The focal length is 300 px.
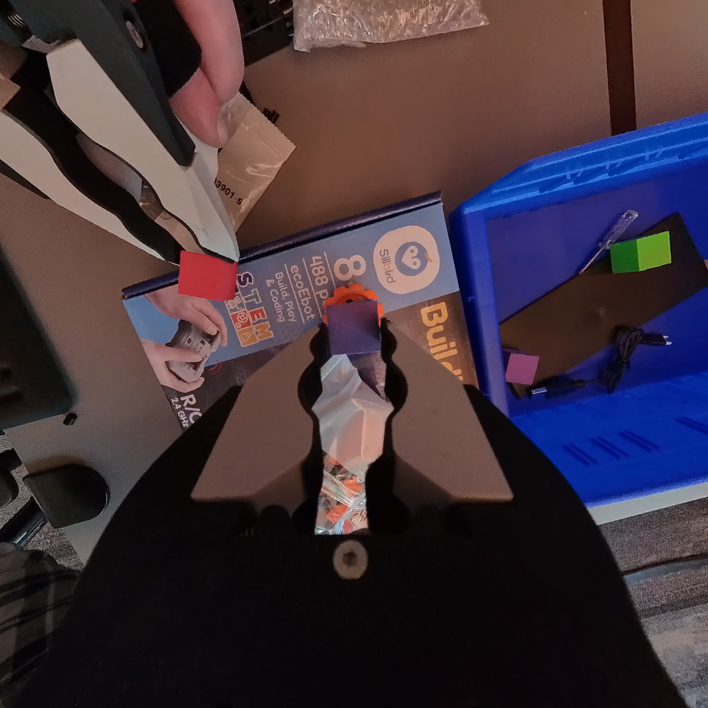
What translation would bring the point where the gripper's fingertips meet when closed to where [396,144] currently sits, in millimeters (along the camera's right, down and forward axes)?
(33, -151, 83)

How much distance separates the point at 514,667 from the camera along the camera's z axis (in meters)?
0.039

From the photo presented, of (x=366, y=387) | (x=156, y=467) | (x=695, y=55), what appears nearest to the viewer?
(x=156, y=467)

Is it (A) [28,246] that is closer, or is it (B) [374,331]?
(B) [374,331]

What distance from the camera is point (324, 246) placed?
197mm

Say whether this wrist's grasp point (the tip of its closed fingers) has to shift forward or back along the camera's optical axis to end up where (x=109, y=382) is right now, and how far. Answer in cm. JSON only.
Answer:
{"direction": "forward", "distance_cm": 11.6}

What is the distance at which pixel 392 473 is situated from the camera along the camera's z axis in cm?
7.4

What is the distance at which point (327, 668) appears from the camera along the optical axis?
39 mm

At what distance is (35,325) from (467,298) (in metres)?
0.354

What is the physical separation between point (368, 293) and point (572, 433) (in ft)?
0.700

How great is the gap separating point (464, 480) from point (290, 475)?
39mm

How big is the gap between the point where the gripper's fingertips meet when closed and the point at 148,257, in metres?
0.206

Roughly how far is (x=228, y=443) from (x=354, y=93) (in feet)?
0.888

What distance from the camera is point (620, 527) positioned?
1.196 m

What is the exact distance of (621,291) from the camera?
26.3cm

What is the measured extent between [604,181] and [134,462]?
0.458 m

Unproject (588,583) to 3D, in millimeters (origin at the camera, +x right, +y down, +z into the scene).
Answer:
(40, 39, 50)

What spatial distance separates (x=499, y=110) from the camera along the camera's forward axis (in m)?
0.233

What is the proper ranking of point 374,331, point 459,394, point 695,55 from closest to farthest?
1. point 459,394
2. point 374,331
3. point 695,55

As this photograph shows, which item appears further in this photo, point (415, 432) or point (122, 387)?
point (122, 387)

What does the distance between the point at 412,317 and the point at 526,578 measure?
0.570 feet

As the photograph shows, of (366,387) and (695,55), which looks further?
(695,55)

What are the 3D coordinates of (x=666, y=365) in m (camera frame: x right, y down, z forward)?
(0.297, 0.011, 0.282)

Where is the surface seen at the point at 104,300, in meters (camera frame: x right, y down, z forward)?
(-0.212, -0.045, 0.253)

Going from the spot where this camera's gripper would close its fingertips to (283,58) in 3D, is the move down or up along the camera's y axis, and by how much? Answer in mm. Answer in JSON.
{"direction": "up", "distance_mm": 204}

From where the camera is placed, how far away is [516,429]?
7.9cm

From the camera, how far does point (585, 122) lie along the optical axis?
0.777 ft
